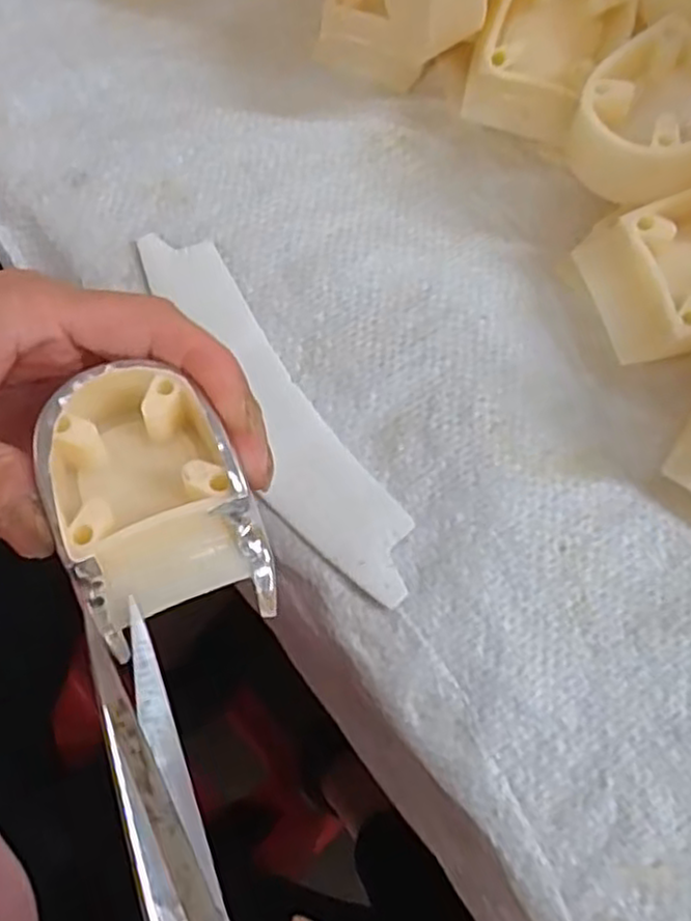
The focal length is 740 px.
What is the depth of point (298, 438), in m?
0.26
